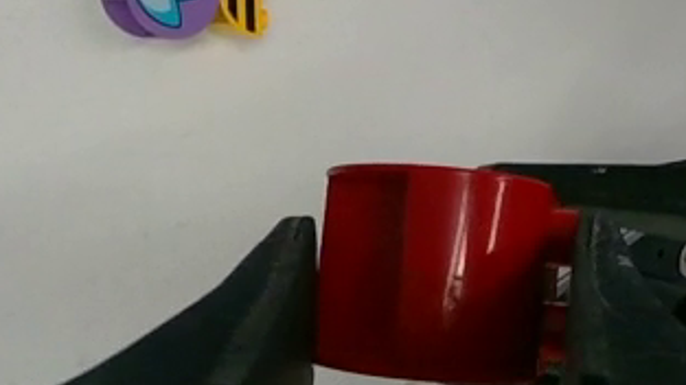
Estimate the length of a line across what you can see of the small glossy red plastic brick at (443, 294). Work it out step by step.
Real size ≈ 3.1 cm
Edge pixels: (437, 379), (454, 169)
Size in pixels = sqrt((454 - 437)^2 + (379 - 169)^2) = 211 px
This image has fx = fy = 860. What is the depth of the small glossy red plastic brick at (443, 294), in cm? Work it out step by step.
Distance from the camera = focal length * real size / size in pixels = 860 * 3.1 / 211 = 12.6 cm
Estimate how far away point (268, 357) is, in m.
0.10
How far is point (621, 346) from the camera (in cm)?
9.1
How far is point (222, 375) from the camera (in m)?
0.08
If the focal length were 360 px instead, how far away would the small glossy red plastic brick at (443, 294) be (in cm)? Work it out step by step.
Distance from the camera = focal length * real size / size in pixels = 360 * 3.1 / 211 = 5.3 cm
